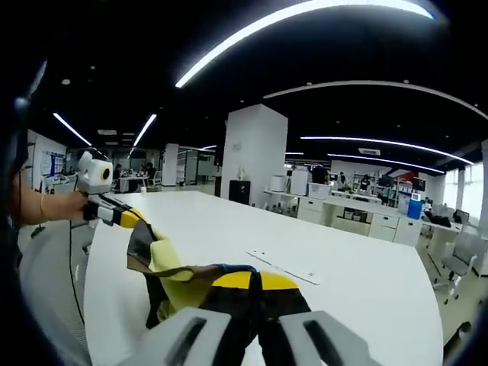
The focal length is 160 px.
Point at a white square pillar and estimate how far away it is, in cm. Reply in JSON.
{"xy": [255, 149], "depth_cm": 297.1}
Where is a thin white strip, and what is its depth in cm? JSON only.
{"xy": [375, 159], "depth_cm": 441.6}
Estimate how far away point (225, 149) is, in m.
3.518
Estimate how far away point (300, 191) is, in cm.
246.6
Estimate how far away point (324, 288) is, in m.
0.360
